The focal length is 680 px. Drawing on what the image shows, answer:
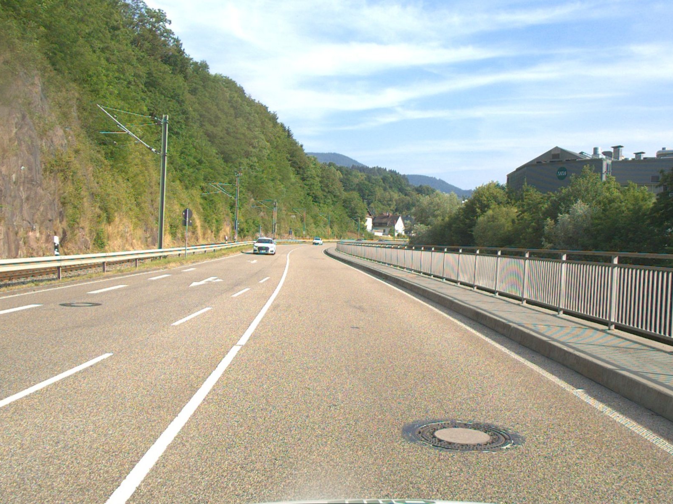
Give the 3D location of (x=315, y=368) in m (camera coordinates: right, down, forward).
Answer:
(-0.24, 1.26, 7.67)

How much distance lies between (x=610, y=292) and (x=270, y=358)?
590cm

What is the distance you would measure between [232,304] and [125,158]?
44681mm

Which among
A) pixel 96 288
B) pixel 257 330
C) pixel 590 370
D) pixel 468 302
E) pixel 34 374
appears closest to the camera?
pixel 34 374

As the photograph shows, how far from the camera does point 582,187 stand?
213ft

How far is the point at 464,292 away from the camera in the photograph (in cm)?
1619

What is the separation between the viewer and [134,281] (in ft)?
67.3

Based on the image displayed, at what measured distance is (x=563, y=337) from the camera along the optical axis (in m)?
9.10

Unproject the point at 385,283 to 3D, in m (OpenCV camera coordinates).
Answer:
(1.56, 0.97, 21.78)

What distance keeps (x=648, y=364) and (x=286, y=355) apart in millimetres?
4218

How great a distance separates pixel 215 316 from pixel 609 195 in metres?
66.3

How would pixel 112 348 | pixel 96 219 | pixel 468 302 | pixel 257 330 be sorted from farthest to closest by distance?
1. pixel 96 219
2. pixel 468 302
3. pixel 257 330
4. pixel 112 348

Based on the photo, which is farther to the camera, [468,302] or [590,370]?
[468,302]

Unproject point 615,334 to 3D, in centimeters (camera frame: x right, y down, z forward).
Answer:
(396, 111, 957)

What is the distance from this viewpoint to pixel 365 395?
21.3 ft

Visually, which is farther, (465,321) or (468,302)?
(468,302)

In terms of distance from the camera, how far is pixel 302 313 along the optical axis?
43.1 ft

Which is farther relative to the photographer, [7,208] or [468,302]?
[7,208]

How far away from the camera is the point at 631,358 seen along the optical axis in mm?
7574

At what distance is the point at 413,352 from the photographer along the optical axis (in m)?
8.88

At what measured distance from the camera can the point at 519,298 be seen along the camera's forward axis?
15.1 meters

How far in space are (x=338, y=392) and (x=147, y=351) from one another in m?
3.18

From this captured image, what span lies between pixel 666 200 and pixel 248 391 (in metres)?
62.0
